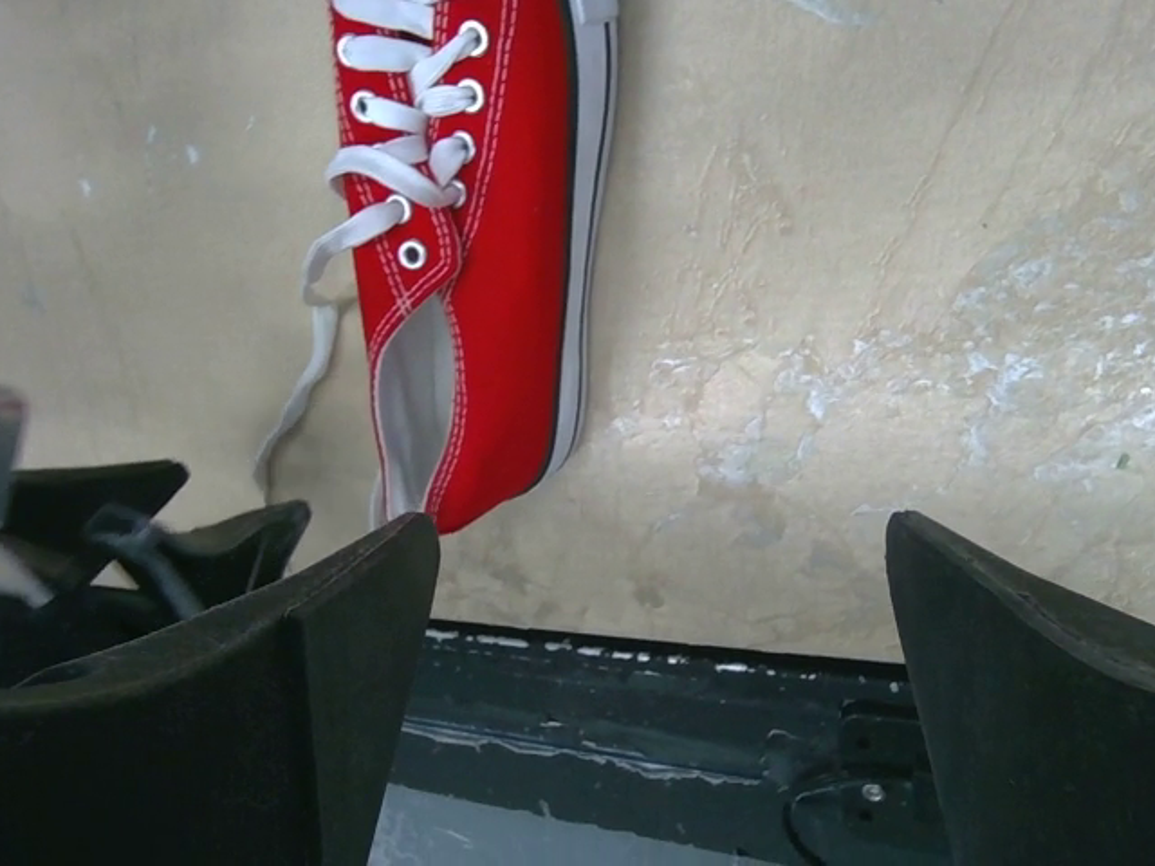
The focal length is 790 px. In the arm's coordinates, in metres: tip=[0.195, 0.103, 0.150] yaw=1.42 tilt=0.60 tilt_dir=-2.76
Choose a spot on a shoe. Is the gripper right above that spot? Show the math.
Shoe: at (464, 172)
Where the gripper would land: (800, 342)
Offset right in the image: about -0.103 m
Offset up in the image: about 0.057 m
Image right, in the arm's axes = (cos(yaw), sin(yaw)) = (cos(1.42), sin(1.42)) = (0.150, 0.989)
Image up, in the arm's axes = (-sin(yaw), cos(yaw)) = (-0.989, 0.150)
Move = offset right * image right + offset up * image up = -0.103 * (0.150, 0.989) + 0.057 * (-0.989, 0.150) = (-0.072, -0.093) m
Target = tip + move = (0.195, 0.103) + (-0.072, -0.093) = (0.123, 0.010) m
Distance to move = sqrt((-0.072)^2 + (-0.093)^2) = 0.118 m
Lined up (within 0.02 m)? 0.118 >= 0.02, so no
